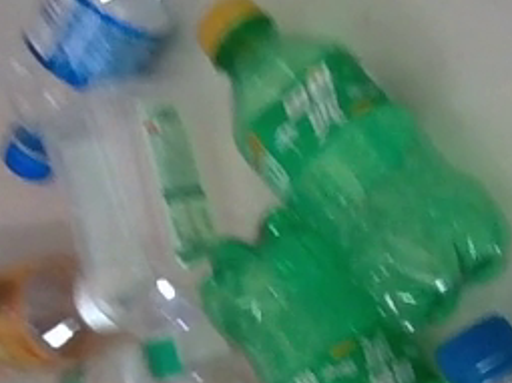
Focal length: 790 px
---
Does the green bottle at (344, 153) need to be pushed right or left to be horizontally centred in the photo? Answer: left
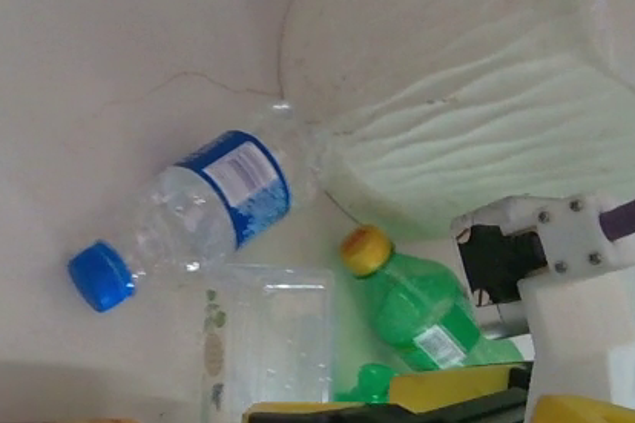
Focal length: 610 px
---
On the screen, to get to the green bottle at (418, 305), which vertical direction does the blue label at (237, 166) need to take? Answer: down
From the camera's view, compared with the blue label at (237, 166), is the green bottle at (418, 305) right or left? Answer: right
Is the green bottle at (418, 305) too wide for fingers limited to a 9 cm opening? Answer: no
